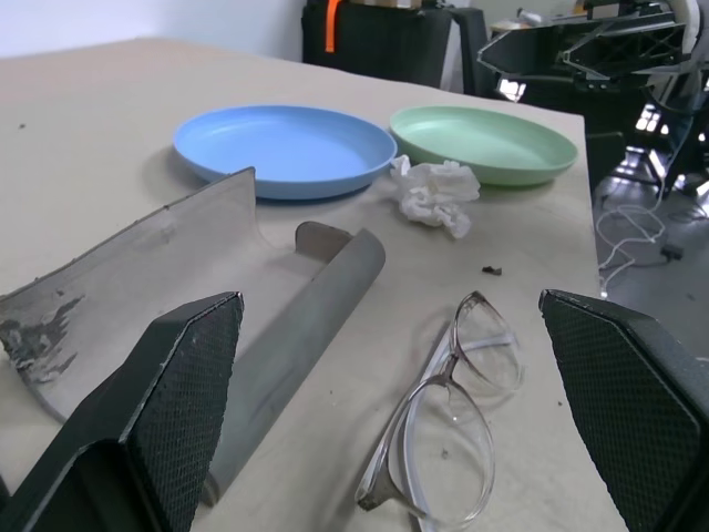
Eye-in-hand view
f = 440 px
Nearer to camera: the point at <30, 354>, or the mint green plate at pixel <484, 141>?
The point at <30, 354>.

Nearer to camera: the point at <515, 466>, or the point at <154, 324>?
The point at <154, 324>.

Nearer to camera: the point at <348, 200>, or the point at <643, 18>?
The point at <643, 18>.

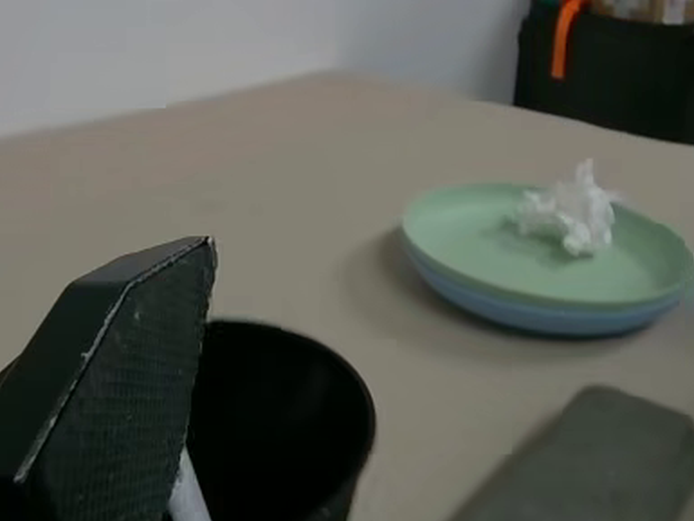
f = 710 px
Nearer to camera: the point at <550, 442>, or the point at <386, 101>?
The point at <550, 442>.

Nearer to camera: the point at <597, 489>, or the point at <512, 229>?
The point at <597, 489>.

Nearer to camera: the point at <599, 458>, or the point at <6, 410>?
The point at <6, 410>.

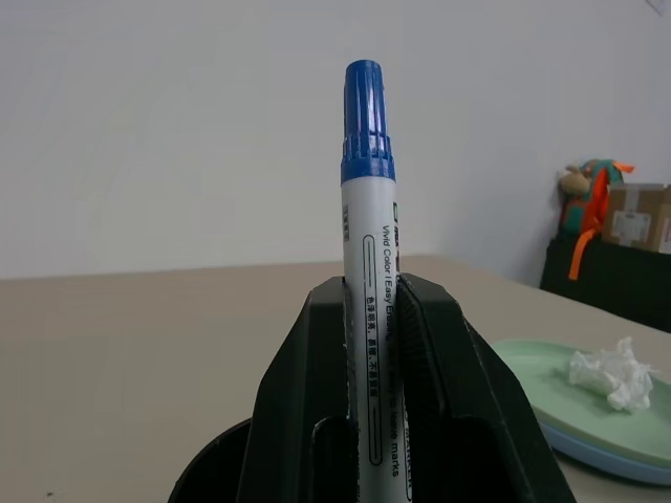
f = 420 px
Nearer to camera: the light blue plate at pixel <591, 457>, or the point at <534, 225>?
The light blue plate at pixel <591, 457>.

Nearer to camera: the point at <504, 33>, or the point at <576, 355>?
The point at <576, 355>.

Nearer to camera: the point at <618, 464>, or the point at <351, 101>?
The point at <351, 101>.

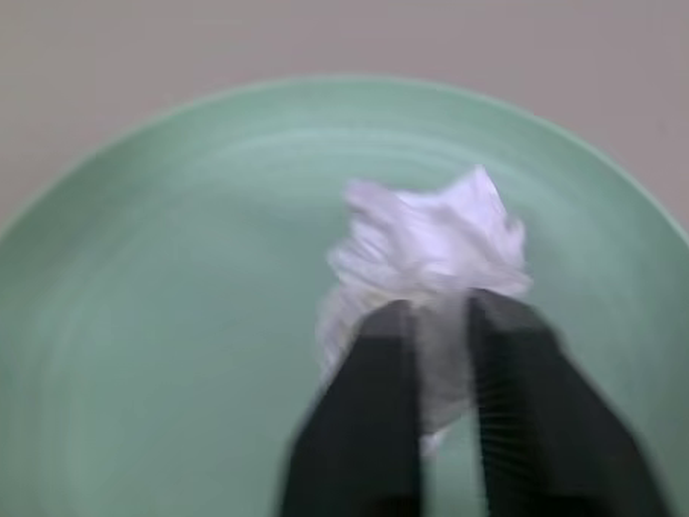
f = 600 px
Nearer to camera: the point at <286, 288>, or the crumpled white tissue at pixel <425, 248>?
The crumpled white tissue at pixel <425, 248>.

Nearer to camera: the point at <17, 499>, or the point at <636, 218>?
The point at <17, 499>.

